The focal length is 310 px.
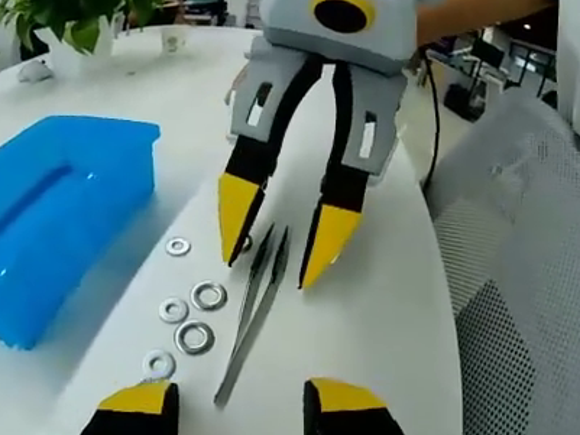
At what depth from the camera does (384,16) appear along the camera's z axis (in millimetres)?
103

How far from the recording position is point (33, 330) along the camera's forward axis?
0.341 ft

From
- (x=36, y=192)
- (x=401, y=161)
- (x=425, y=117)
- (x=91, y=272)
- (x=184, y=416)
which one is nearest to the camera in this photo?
(x=184, y=416)

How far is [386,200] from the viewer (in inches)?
10.79

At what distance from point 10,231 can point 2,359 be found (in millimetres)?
103

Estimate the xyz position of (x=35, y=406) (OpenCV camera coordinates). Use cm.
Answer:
(-11.3, 8.6, 8.2)

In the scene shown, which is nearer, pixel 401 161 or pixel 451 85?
pixel 401 161

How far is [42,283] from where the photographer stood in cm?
10.8

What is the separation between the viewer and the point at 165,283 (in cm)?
15.7

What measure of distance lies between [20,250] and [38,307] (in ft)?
0.12

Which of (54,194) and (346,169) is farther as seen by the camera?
(54,194)

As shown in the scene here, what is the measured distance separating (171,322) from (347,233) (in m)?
0.10

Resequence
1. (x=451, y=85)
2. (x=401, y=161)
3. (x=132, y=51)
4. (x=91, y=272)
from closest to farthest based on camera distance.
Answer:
(x=91, y=272), (x=401, y=161), (x=132, y=51), (x=451, y=85)

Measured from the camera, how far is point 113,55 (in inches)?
25.24

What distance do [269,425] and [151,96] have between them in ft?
1.42

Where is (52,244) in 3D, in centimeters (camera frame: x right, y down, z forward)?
(-11.0, 1.1, 11.2)

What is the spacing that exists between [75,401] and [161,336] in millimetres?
55

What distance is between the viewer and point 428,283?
0.20 meters

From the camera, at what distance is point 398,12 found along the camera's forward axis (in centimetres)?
9.9

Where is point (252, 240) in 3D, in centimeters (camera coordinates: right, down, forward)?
(-2.4, 1.5, 19.7)

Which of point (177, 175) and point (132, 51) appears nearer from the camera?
point (177, 175)

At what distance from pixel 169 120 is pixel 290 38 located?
0.768 feet

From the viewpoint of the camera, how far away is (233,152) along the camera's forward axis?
15.5 centimetres
